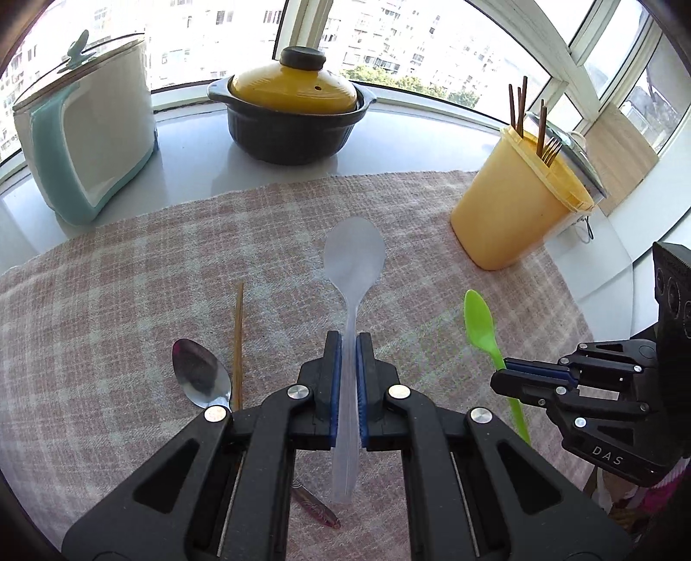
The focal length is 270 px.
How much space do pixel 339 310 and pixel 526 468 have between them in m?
0.17

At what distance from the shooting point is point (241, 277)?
0.639 feet

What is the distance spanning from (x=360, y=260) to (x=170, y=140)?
11.70 inches

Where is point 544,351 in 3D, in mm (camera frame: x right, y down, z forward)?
(244, 97, 251)

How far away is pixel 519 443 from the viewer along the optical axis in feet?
0.16

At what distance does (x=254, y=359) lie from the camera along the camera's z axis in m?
0.17

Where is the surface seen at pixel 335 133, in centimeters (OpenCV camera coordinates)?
(-1.1, -14.5, 25.1)

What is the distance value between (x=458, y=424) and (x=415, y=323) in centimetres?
15.5

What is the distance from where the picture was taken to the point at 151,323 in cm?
15.3

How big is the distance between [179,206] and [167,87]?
27.1 cm

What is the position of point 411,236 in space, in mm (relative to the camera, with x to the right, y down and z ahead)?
(68, -38, 271)

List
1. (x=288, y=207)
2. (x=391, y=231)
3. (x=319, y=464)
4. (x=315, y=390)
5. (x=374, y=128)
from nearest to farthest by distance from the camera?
(x=315, y=390), (x=319, y=464), (x=288, y=207), (x=391, y=231), (x=374, y=128)

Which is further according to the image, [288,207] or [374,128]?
[374,128]

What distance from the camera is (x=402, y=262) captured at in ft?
0.82

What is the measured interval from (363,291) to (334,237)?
0.04 metres

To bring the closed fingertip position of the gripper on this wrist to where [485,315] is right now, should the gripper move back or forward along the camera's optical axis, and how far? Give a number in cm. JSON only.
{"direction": "forward", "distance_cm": 2.3}

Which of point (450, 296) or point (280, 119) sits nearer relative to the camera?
point (280, 119)

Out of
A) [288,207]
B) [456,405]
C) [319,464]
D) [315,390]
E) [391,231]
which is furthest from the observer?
[391,231]

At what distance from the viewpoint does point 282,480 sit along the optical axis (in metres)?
0.04

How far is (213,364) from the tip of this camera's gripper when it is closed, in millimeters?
91

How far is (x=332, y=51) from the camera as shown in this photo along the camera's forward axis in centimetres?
35.3

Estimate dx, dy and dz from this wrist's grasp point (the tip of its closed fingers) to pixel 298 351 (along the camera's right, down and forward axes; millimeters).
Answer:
(-33, 21, 49)

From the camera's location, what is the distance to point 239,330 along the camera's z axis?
0.571 ft

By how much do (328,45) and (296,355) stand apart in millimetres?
483

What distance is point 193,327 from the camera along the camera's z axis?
0.16 meters

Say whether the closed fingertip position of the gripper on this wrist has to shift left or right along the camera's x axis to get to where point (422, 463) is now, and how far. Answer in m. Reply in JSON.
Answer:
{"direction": "right", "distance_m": 0.019}

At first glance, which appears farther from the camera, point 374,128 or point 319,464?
point 374,128
